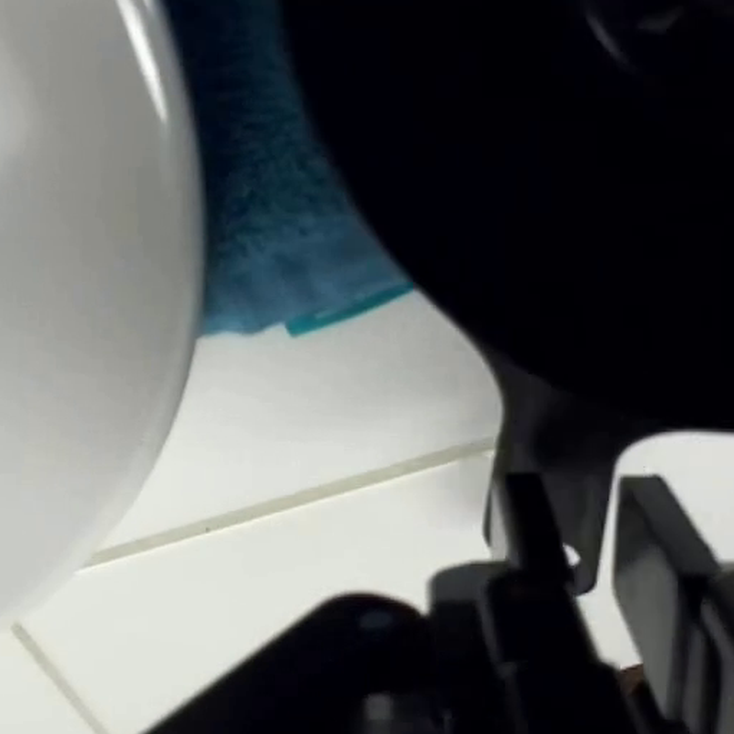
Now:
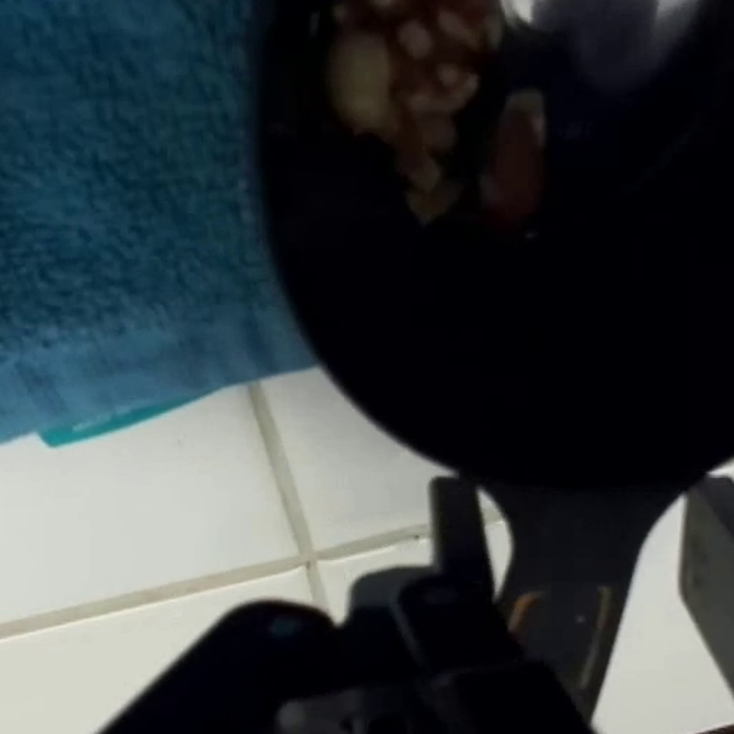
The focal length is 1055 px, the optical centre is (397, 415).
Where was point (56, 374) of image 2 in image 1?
[308, 263]
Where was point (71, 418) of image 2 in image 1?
[315, 306]
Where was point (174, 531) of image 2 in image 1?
[395, 415]
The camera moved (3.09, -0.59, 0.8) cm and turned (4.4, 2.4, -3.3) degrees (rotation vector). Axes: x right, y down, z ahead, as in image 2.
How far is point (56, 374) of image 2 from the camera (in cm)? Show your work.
In image 1: (308, 263)
Lens distortion: small
With the camera's turn undone = (308, 263) rotated by (-4.4, -2.4, 3.3) degrees = (271, 338)
Parallax in x = 271 − 56 = 215 px
Pixels from centre = 271 − 397 = -126 px
Depth = (focal length × move right − pixels from centre × move ahead) ÷ parallax = (1055 × 3.09 − (-126) × 0.8) ÷ 215 = (3259.95 − (-100.8)) ÷ 215 = 3360.75 ÷ 215 = 15.6 cm
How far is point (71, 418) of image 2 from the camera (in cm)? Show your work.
In image 1: (315, 306)
Lens distortion: small
With the camera's turn undone = (315, 306) rotated by (-4.4, -2.4, 3.3) degrees = (275, 381)
Parallax in x = 275 − 71 = 204 px
Pixels from centre = 275 − 397 = -122 px
Depth = (focal length × move right − pixels from centre × move ahead) ÷ parallax = (1055 × 3.09 − (-122) × 0.8) ÷ 204 = (3259.95 − (-97.6)) ÷ 204 = 3357.55 ÷ 204 = 16.5 cm
